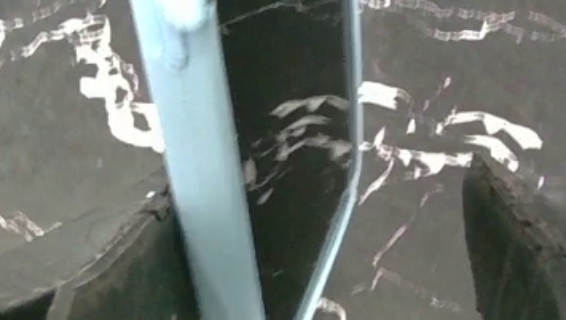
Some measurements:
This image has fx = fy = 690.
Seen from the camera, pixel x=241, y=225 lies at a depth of 10.9 centimeters.
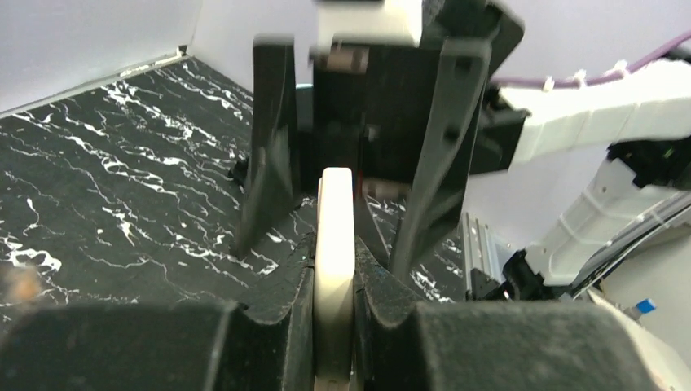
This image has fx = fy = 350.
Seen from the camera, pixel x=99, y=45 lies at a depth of 55.2 centimeters.
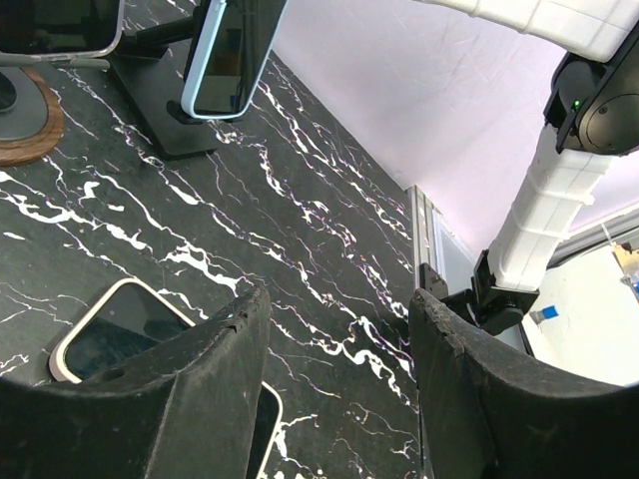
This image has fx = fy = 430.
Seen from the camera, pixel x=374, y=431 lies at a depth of 41.2 centimeters.
